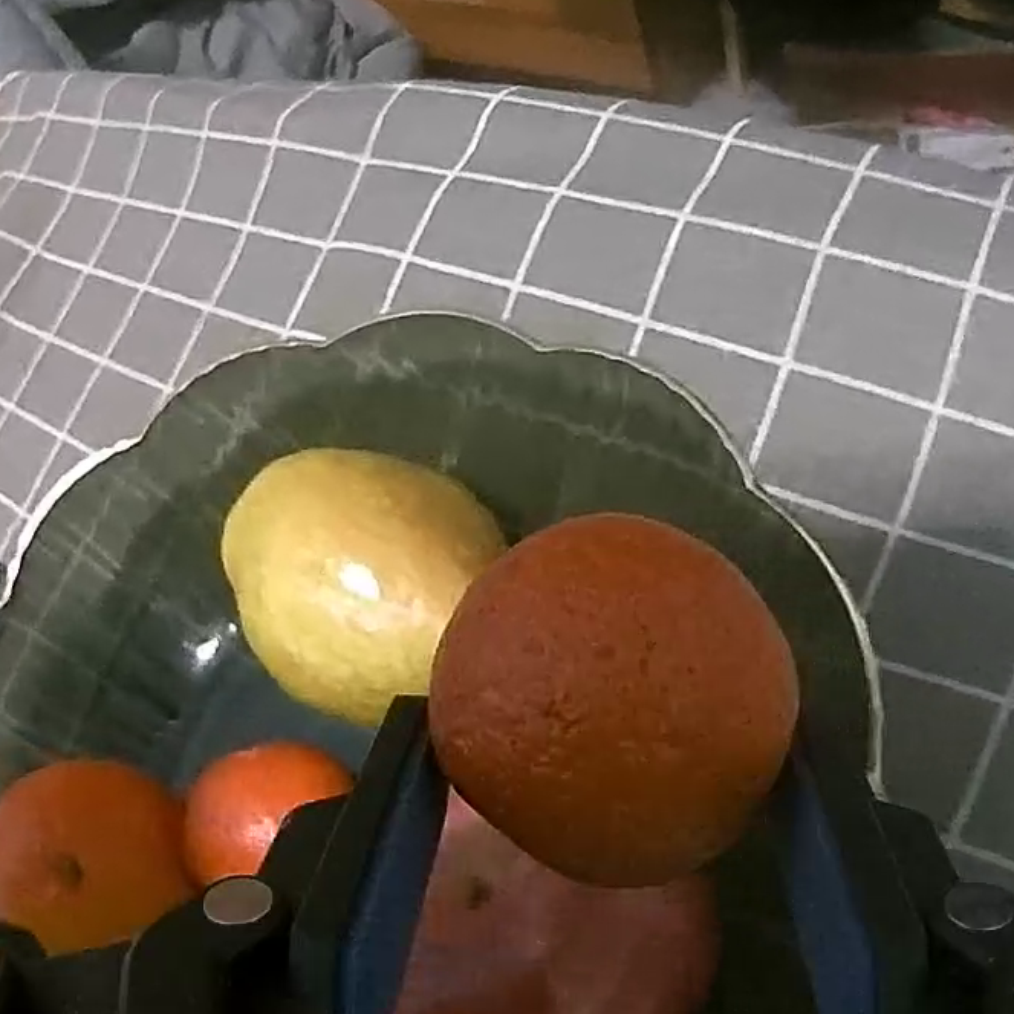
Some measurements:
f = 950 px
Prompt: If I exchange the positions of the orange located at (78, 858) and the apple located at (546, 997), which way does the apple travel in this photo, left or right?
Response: Left

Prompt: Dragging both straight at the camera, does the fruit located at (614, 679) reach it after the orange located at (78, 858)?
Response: No

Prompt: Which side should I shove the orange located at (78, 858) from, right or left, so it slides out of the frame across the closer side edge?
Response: Right

